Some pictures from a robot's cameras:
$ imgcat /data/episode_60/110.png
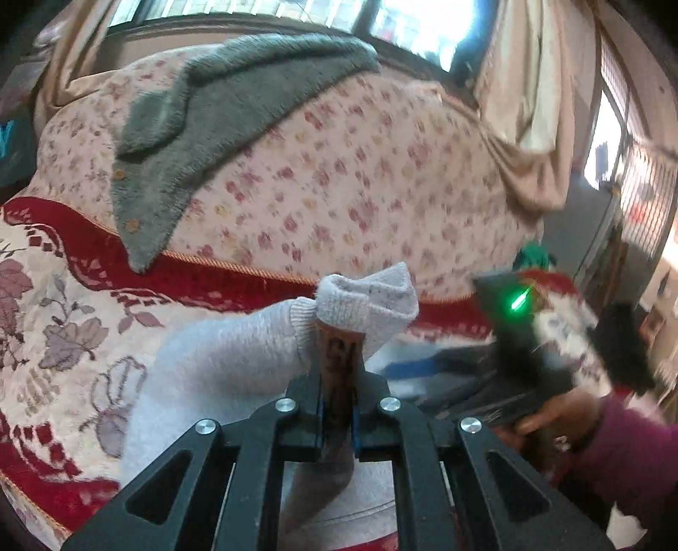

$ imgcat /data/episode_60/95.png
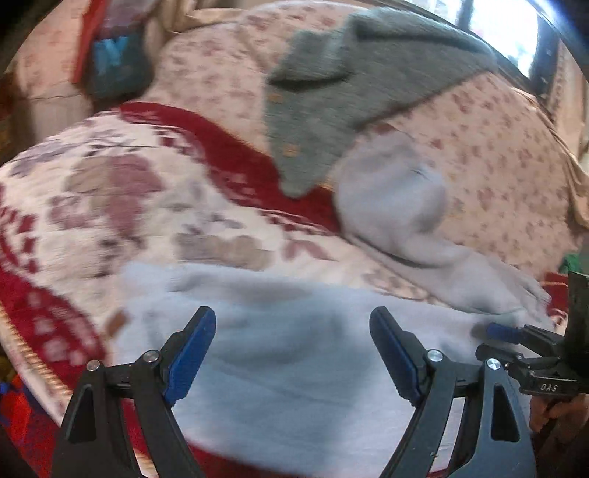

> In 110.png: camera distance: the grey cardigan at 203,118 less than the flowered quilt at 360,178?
Yes.
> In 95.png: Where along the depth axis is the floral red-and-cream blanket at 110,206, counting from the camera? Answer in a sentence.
It's roughly 21.1 cm from the lens.
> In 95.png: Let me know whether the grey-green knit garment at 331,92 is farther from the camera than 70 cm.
No.
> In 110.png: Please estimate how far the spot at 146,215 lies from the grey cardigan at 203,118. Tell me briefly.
Close to 21.4 cm.
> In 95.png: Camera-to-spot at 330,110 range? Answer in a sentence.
That's 36.7 cm.
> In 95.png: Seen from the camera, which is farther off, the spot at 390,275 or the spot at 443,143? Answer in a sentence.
That's the spot at 443,143.
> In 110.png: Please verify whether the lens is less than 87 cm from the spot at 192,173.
Yes.
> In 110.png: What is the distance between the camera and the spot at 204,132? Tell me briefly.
Around 38.6 cm.
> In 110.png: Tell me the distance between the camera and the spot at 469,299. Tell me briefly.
62.3 cm.
